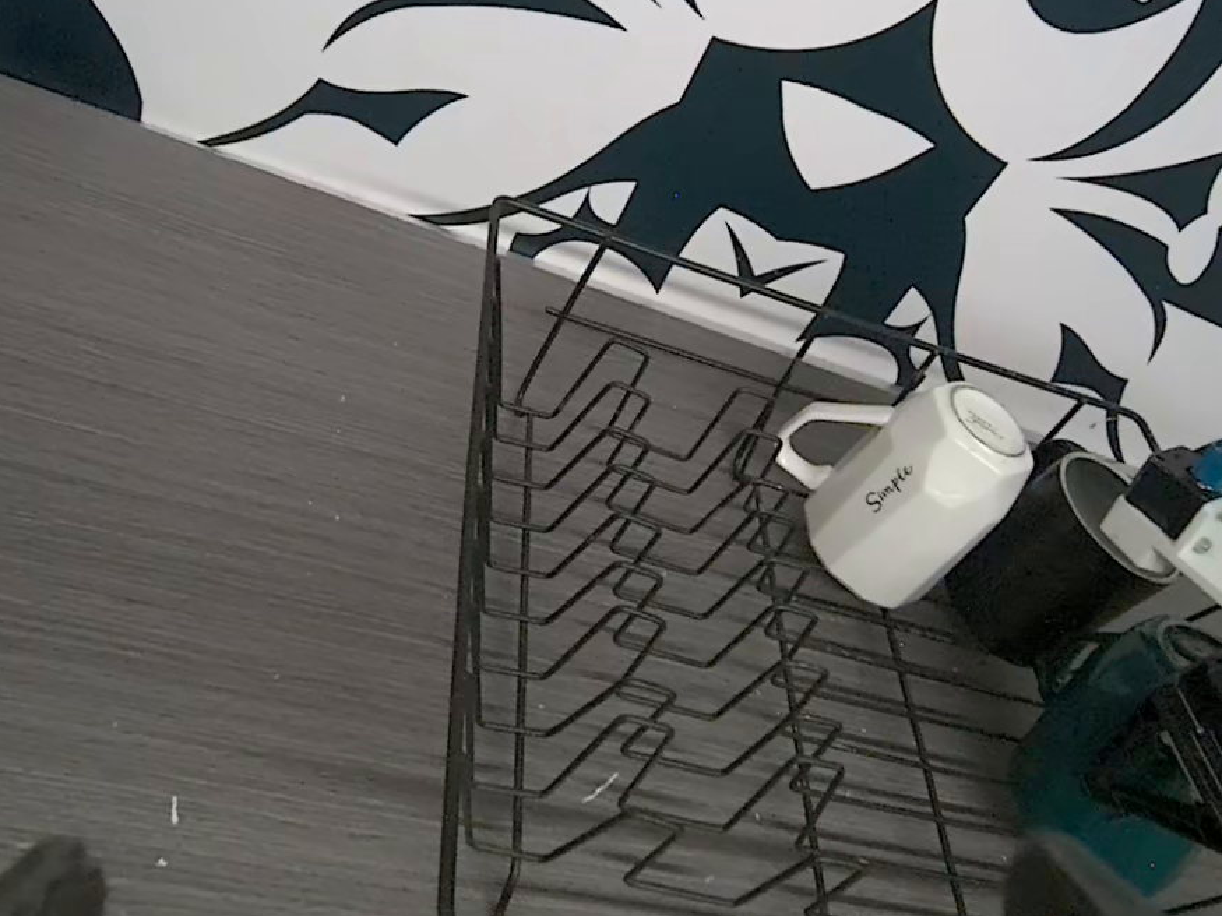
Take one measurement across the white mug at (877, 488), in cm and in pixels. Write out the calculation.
Real size ≈ 12.4 cm
Edge pixels: (812, 543), (989, 395)
Size in the image = sqrt((989 - 812)^2 + (543 - 395)^2) = 231 px
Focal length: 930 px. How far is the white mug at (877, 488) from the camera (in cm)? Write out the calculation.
Distance = focal length * real size / size in the image = 930 * 12.4 / 231 = 49.9 cm
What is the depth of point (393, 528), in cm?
48.6
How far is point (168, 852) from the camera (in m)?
0.357
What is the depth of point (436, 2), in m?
0.579
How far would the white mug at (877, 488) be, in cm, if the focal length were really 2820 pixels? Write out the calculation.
Distance = focal length * real size / size in the image = 2820 * 12.4 / 231 = 151.4 cm
